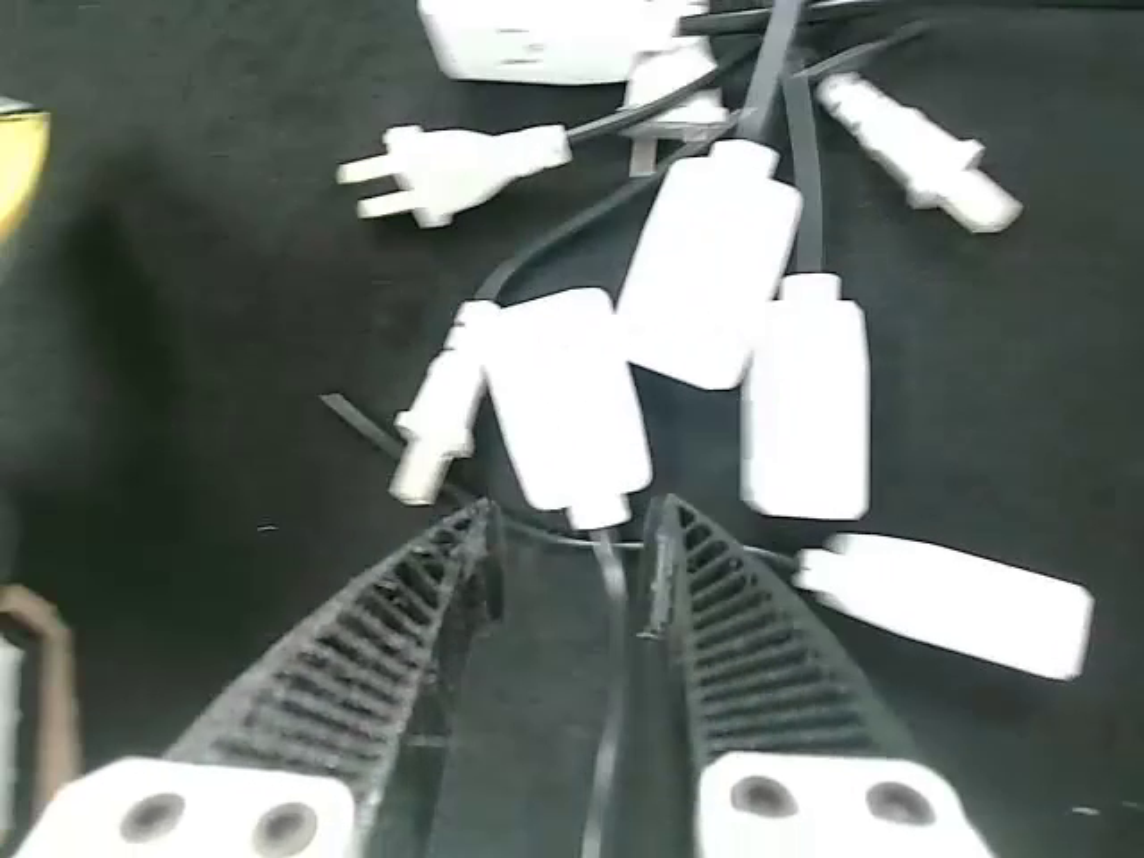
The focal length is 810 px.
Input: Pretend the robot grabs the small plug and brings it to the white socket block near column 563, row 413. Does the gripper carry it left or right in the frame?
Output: Left.
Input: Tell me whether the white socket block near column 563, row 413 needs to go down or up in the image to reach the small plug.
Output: Up.
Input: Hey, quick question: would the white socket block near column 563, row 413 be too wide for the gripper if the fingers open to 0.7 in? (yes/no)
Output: Yes.
